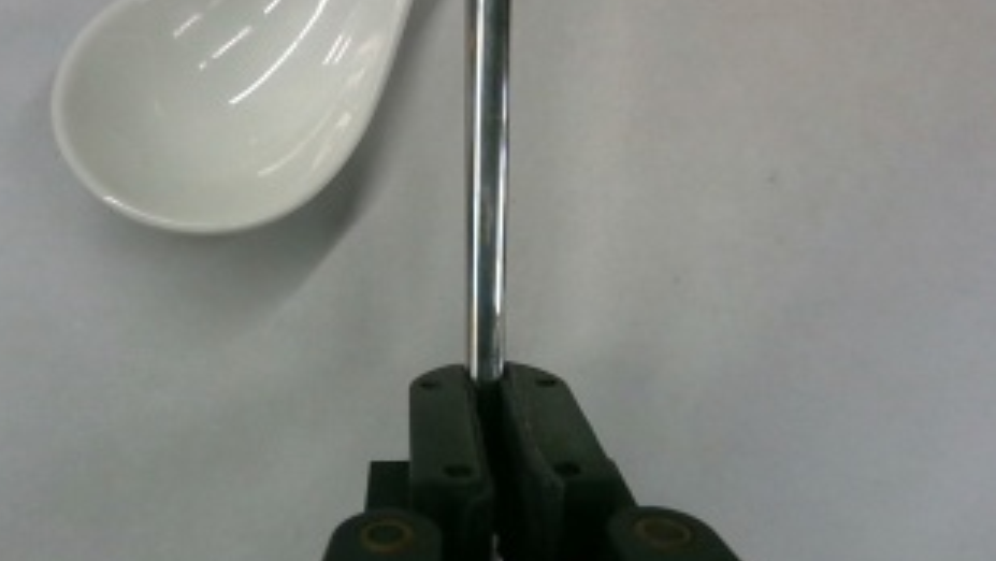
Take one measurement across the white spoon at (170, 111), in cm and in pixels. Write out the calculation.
Real size ≈ 5.0 cm
Opposite edges: (53, 111), (372, 111)
Size in the image = 372 − 53 = 319 px
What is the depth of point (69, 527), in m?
0.12
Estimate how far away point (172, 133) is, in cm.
12.2
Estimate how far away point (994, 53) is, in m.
0.13
